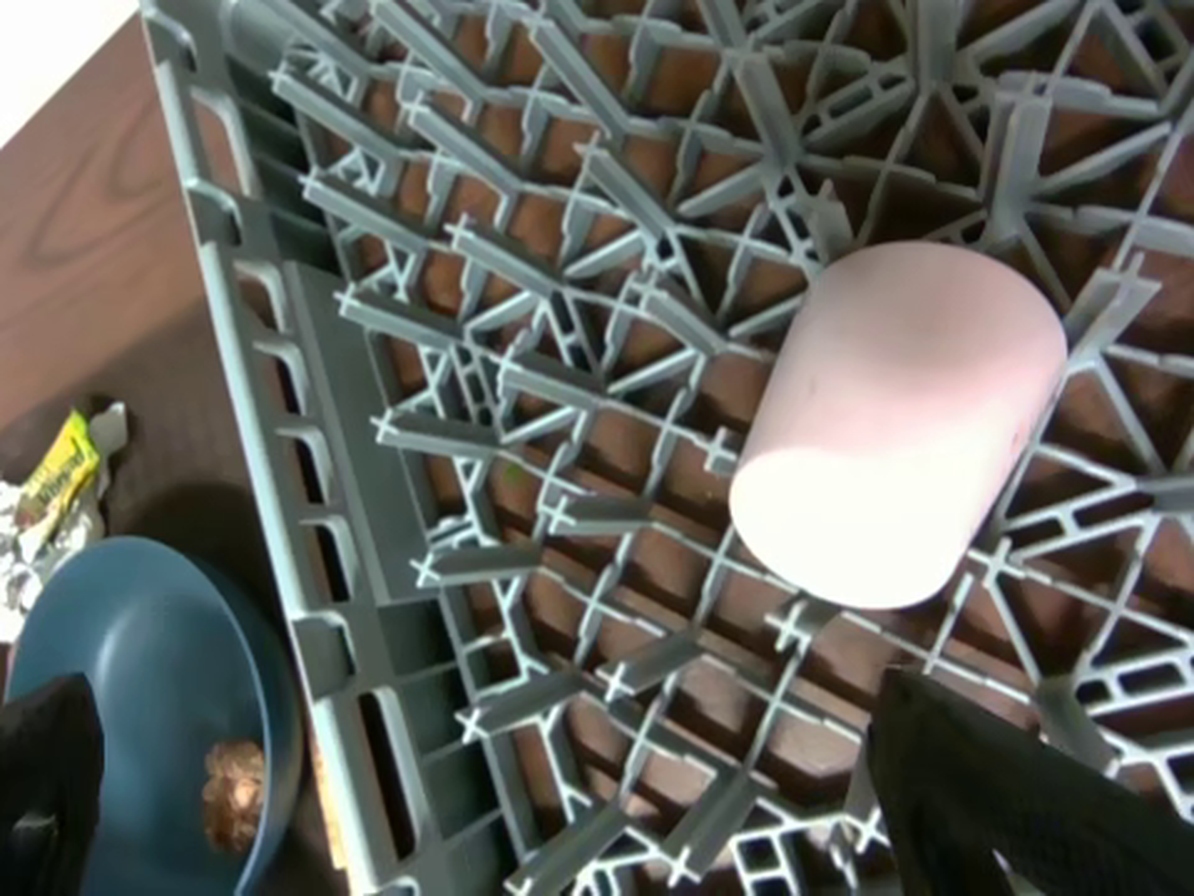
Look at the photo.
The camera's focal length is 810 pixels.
Can u tell how long the pink cup is
(Unit: millimetres) Just the number.
103
How far is the pink cup from where the picture was taken (millimetres)? Just the number.
197
